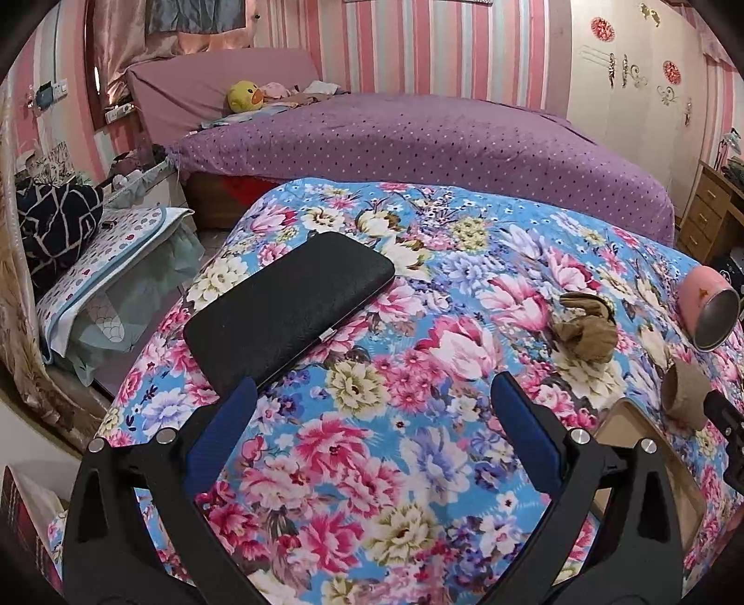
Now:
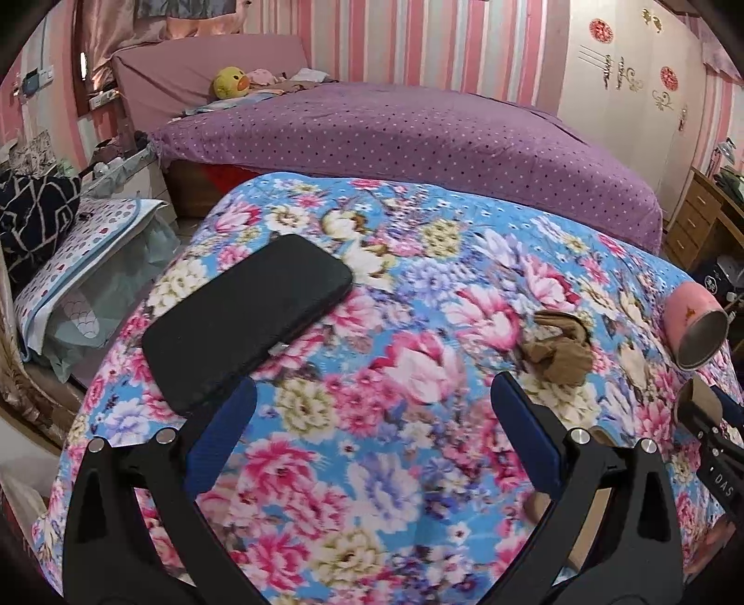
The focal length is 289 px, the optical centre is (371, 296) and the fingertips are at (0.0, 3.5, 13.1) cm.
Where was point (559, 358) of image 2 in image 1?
[587, 335]
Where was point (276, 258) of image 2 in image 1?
[318, 253]
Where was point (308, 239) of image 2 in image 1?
[346, 236]
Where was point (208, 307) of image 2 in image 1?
[252, 298]
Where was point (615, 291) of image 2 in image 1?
[632, 278]
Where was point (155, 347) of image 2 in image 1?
[198, 337]
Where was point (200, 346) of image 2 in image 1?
[248, 334]
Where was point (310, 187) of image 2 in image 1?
[340, 191]
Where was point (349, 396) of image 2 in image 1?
[398, 375]
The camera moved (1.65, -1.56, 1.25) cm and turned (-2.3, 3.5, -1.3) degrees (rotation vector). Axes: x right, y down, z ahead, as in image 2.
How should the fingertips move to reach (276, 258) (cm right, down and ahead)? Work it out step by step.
Same point in image 1: (318, 253)
Lens distortion: too large to triangulate
Depth by eye ≈ 20.6 cm
Right of the camera ≈ -7.1 cm
Down from the camera ≈ -2.8 cm
Offset = (right, down, depth) - fingertips = (-7.1, -2.8, 20.6) - (0.0, 3.5, 13.1) = (-7.1, -6.3, 7.5) cm
Would the fingertips close on that exact spot? no
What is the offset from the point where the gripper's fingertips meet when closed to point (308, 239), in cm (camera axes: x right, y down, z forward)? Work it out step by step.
Same point in image 1: (346, 236)
Lens distortion: too large to triangulate
Depth by eye ≈ 22.4 cm
Right of the camera ≈ -5.1 cm
Down from the camera ≈ -4.5 cm
Offset = (right, down, depth) - fingertips = (-5.1, -4.5, 22.4) - (0.0, 3.5, 13.1) = (-5.1, -8.0, 9.3) cm
Would the fingertips close on that exact spot? no
